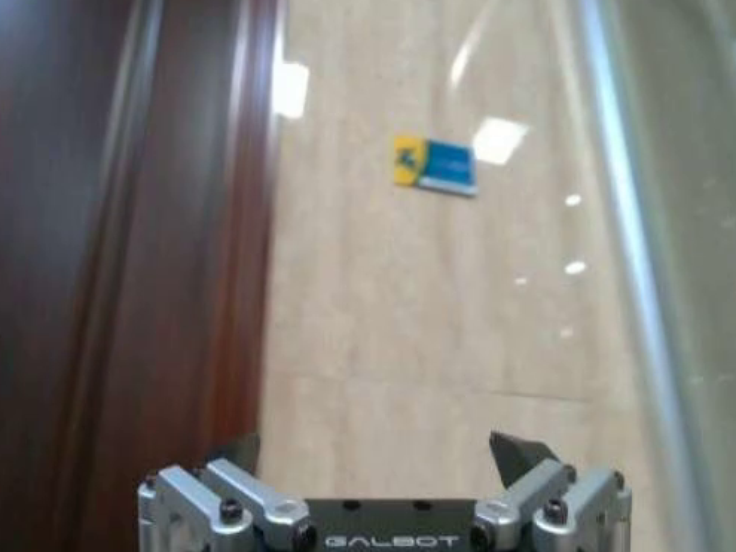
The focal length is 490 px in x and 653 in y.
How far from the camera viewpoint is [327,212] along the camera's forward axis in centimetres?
59.5

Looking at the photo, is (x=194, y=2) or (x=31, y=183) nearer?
(x=31, y=183)

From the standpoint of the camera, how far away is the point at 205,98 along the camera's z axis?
0.686 metres

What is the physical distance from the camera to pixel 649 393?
0.628m

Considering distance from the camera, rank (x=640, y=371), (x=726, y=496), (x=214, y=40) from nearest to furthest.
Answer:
(x=726, y=496), (x=640, y=371), (x=214, y=40)

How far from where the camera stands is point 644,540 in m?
0.574

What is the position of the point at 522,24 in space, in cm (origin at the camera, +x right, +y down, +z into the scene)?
(25.7, -31.6, 81.9)

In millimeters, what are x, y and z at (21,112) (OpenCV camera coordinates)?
(-470, -166, 633)

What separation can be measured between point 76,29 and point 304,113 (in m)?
0.368

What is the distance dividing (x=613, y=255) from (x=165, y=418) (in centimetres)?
62.5

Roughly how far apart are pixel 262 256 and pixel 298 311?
0.199 feet

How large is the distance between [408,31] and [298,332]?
0.408m

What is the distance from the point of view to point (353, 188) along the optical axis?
0.616 m

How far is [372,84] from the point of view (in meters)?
0.683

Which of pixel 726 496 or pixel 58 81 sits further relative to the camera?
pixel 58 81

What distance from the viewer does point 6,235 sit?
1.881ft

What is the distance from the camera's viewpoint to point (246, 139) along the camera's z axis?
58.3 cm

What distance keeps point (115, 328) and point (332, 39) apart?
411 millimetres

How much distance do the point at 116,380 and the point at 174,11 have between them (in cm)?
43.9

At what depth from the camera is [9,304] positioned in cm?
54.7

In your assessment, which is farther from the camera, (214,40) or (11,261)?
(214,40)

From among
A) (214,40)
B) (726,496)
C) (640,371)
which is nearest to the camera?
(726,496)

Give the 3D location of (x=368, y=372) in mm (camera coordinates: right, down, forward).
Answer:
(-1, 81, 540)
